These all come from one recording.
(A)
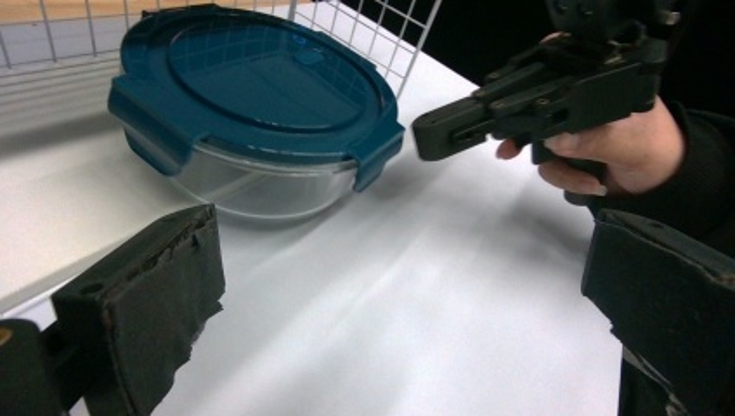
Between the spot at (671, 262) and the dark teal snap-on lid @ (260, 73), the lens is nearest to the spot at (671, 262).
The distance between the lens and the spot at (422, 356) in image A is 0.212 m.
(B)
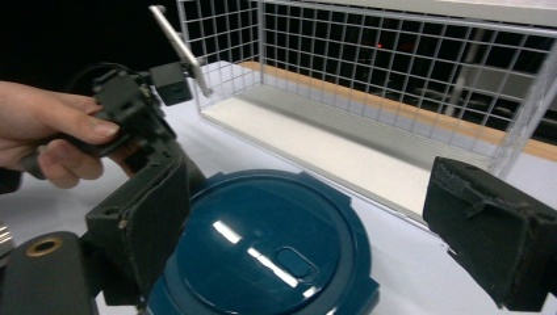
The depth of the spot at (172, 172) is 0.082 m.
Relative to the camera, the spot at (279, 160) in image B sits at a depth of 0.380 m.
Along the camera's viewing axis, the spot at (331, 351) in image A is 0.197 m out.
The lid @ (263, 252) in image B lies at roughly 0.187 m from the camera.
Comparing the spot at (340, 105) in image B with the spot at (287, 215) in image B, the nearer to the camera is the spot at (287, 215) in image B.
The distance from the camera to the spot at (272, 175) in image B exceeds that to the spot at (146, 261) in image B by 0.175 m.
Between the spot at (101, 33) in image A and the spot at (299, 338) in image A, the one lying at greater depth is the spot at (101, 33) in image A.
